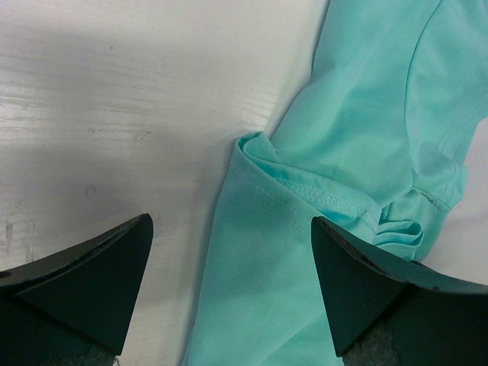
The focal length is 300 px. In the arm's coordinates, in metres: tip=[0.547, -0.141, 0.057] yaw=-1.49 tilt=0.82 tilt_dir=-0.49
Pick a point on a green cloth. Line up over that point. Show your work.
Green cloth: pixel (367, 150)
Spot straight below the gripper: (206, 204)
Offset right in the picture ≈ 0.115 m
Offset up in the picture ≈ 0.028 m
Picture right, in the arm's axes = (cos(yaw), sin(yaw)) = (cos(-1.49), sin(-1.49)) = (0.081, -0.997)
Picture up, in the arm's axes = (-sin(yaw), cos(yaw)) = (0.997, 0.081)
Move = offset right × picture right + offset up × picture up = 0.115 × (0.081, -0.997) + 0.028 × (0.997, 0.081) = (0.037, -0.112) m
New position = tip + move = (0.547, -0.141) + (0.037, -0.112) = (0.584, -0.253) m
Distance to move = √(0.037² + (-0.112)²) = 0.118 m
Lined up to begin with (within 0.02 m)? 0.118 ≥ 0.02, so no
